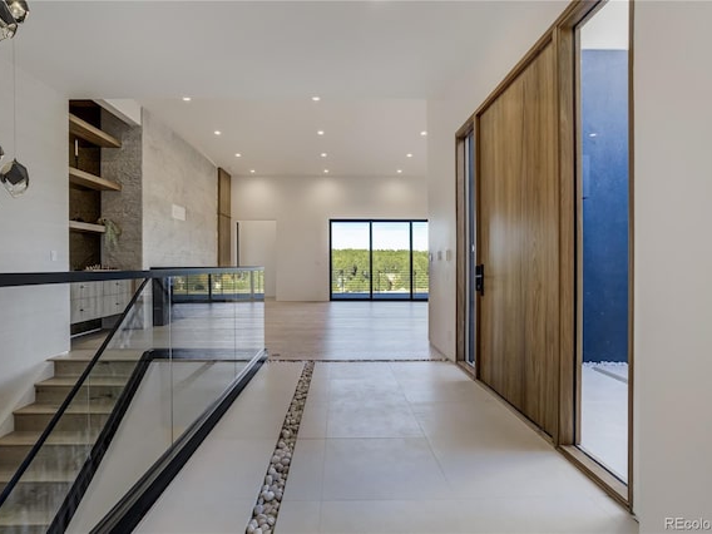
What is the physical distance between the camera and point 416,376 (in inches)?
156

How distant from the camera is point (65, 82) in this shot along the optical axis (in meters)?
4.05

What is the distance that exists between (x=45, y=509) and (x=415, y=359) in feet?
11.8

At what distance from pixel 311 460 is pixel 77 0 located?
11.7ft

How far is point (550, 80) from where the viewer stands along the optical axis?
8.03 ft

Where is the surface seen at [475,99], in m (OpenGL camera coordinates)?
(1.17, 1.64, -3.74)

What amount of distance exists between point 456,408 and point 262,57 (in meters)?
3.59

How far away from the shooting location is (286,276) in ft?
39.2

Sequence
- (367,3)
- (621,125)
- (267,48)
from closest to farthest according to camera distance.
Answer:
(367,3), (267,48), (621,125)

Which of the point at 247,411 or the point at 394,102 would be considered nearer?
the point at 247,411

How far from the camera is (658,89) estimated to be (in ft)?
4.66

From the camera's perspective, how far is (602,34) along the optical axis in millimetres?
3581

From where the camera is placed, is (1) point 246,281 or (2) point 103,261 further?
(2) point 103,261

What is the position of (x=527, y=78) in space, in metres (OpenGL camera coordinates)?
(1.23, 1.36, -2.76)

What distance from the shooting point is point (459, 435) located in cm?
259

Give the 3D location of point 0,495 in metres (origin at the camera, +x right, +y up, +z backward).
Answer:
(-1.89, -1.22, -1.95)

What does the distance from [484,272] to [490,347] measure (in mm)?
696

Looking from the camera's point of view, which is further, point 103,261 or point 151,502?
point 103,261

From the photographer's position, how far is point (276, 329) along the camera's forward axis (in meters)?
6.98

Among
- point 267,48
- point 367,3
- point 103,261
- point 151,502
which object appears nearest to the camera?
point 151,502

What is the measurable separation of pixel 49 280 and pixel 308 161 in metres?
9.51

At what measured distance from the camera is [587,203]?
4234 mm

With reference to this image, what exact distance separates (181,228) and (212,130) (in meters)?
2.26
